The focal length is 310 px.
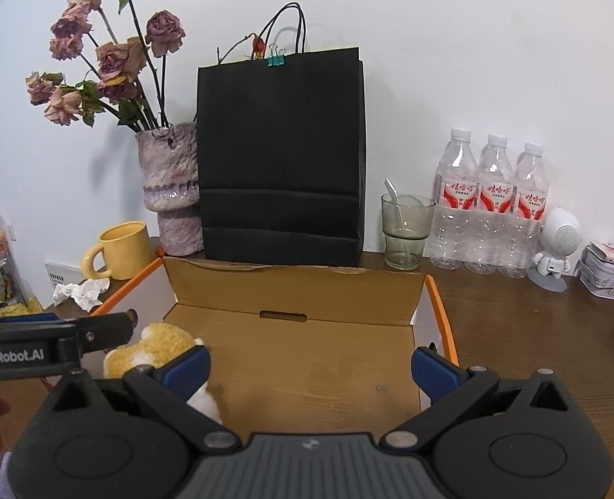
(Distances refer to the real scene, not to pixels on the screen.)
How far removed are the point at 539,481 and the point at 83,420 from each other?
0.308ft

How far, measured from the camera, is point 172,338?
0.854ft

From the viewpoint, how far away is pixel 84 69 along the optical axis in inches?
21.78

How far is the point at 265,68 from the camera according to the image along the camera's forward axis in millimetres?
384

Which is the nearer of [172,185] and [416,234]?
[416,234]

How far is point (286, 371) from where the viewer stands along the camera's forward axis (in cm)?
28.9

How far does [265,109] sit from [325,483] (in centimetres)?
43.5

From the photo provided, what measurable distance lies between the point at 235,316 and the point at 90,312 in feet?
0.80

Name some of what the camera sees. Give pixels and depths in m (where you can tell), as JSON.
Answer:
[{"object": "white figurine", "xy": [555, 246], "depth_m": 0.384}, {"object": "green glass", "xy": [405, 233]}, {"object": "tin", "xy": [607, 275]}, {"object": "plush toy", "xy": [161, 344], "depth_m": 0.248}]

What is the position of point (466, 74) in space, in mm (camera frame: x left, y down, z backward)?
(-249, -284, -386)

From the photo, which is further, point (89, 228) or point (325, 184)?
point (89, 228)

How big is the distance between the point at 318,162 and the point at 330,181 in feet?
0.10

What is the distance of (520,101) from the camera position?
0.37 meters

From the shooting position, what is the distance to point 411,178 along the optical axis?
48.8cm

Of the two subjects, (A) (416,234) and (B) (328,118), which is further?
(A) (416,234)

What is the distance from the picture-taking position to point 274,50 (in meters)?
0.45

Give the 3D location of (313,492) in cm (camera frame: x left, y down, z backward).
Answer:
(-0.1, 3.9, -3.9)

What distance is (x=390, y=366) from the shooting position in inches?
11.26
